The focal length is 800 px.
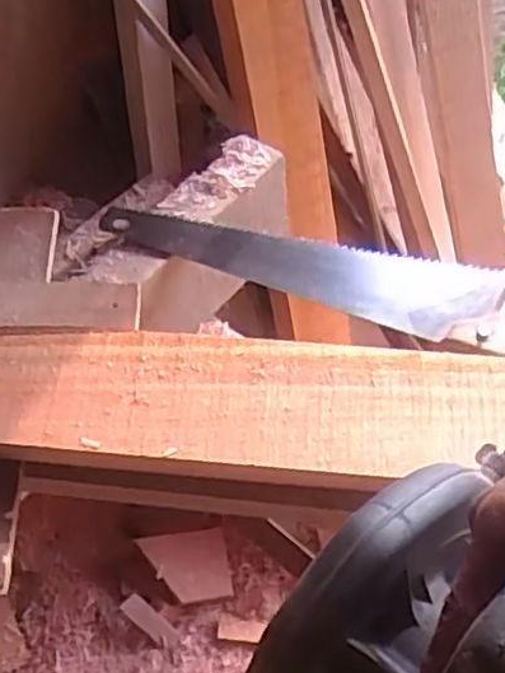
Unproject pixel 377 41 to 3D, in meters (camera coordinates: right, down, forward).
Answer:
(0.178, -0.421, 1.201)

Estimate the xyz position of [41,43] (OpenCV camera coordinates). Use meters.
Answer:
(-0.245, -0.335, 0.948)

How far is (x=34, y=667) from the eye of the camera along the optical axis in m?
1.188

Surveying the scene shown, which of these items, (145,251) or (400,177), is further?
(400,177)

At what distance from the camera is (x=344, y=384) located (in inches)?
24.53

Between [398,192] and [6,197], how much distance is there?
24.38 inches

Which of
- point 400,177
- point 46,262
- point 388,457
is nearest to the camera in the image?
point 388,457

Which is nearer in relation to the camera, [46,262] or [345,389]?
[345,389]

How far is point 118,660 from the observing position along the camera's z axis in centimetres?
122.8

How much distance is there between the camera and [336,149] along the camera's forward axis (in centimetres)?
119.8

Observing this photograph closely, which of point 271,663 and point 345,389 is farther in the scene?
point 345,389

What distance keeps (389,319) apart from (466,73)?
0.524m

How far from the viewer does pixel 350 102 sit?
119.7cm

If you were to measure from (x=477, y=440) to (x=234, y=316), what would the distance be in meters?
0.533

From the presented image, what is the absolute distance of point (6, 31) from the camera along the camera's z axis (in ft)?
2.953

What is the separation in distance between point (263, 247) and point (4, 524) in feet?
1.192

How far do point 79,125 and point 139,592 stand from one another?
0.724m

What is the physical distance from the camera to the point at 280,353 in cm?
63.4

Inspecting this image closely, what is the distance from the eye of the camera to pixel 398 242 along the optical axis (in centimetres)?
134.5

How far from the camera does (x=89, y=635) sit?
1226 mm

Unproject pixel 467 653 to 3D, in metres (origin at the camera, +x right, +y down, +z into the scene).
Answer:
(0.081, 0.119, 0.296)

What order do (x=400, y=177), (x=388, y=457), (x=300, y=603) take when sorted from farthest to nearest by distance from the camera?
(x=400, y=177), (x=388, y=457), (x=300, y=603)

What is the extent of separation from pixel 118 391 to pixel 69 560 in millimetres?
788
